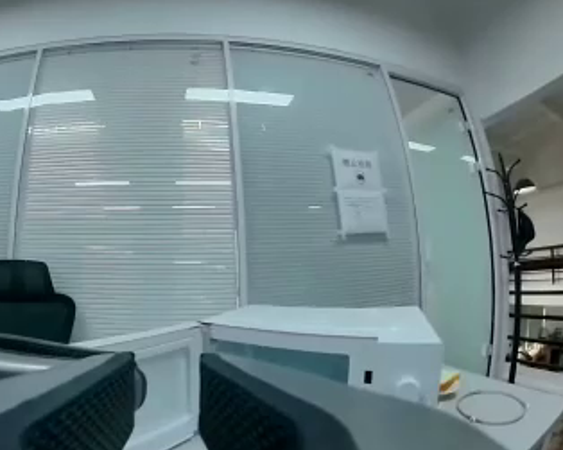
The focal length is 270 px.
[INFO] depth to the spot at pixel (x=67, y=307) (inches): 32.8
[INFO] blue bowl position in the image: no blue bowl visible
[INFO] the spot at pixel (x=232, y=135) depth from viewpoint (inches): 51.0
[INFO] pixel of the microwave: (x=334, y=350)
